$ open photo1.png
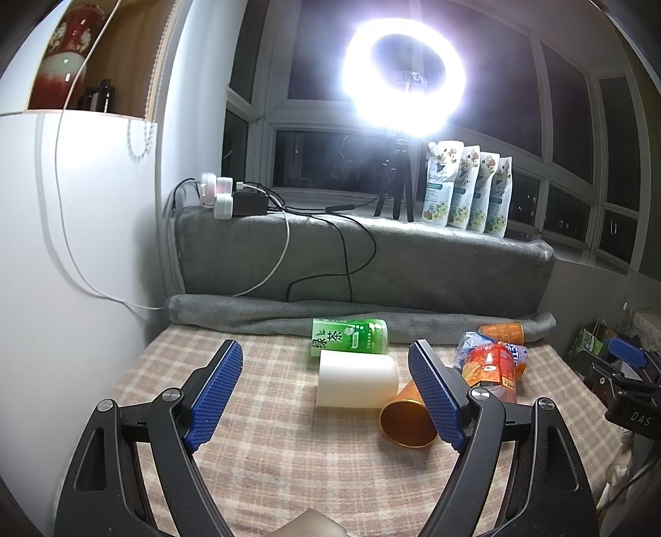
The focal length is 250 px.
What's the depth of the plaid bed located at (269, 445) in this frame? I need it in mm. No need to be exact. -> 230 millimeters.
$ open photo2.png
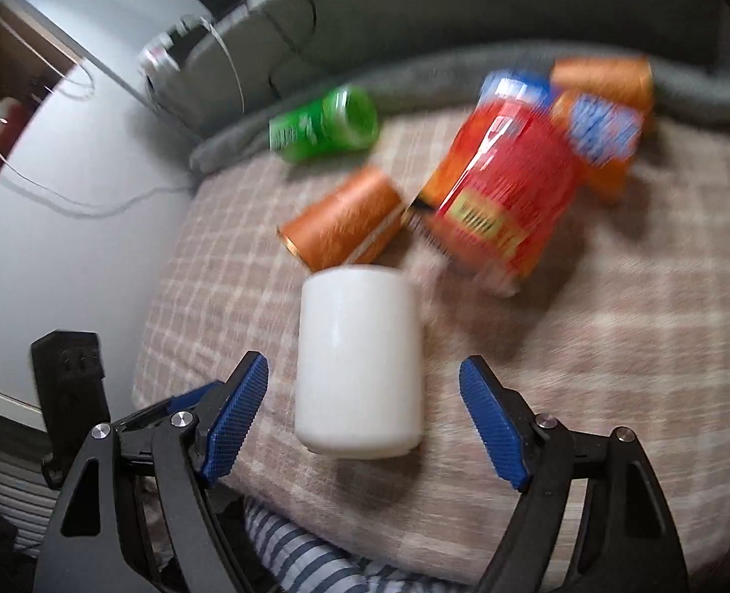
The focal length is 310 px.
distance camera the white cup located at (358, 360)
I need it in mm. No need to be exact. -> 144 millimeters.
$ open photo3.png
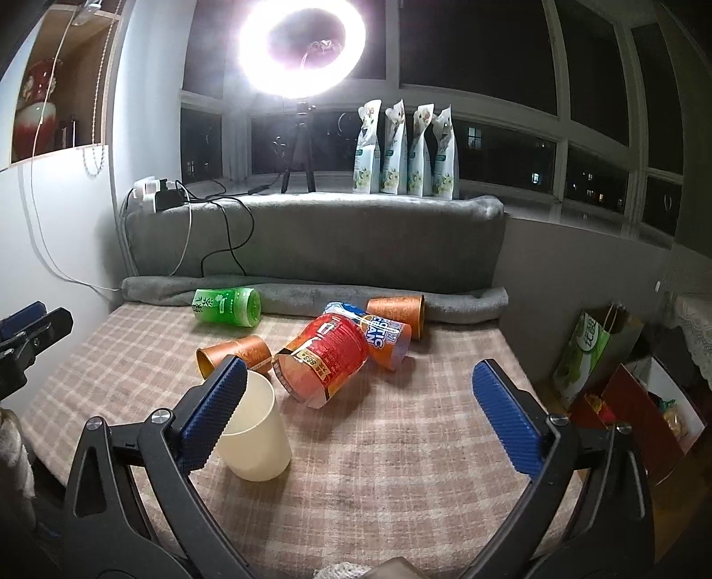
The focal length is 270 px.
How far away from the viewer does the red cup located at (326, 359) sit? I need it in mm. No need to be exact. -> 277 millimeters.
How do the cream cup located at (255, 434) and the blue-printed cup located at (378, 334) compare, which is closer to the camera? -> The cream cup.
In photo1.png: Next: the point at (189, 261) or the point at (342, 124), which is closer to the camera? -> The point at (189, 261).
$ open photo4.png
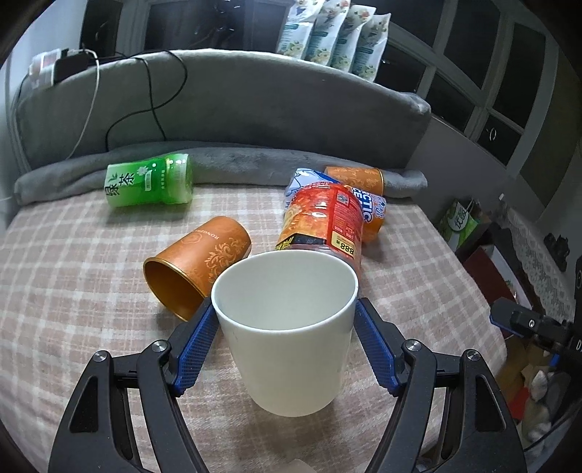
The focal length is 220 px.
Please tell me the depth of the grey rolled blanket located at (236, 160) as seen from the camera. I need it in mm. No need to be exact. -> 299 millimeters.
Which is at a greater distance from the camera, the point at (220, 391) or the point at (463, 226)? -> The point at (463, 226).
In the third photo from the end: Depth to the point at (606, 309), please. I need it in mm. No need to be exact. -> 143 millimeters.
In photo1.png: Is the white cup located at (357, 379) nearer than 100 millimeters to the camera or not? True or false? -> False.
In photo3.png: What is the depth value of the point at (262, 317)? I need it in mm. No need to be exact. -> 466 millimeters.
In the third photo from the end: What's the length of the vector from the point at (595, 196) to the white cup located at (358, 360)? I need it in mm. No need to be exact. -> 197 millimeters.
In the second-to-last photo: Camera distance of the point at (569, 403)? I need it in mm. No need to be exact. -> 474 millimeters.
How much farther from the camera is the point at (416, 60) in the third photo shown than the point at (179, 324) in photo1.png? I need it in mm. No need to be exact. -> 474 millimeters.
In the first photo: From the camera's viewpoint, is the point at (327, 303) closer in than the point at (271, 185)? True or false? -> True.
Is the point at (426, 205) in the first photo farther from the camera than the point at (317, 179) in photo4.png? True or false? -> True.
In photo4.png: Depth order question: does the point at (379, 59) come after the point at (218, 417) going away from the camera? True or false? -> True.
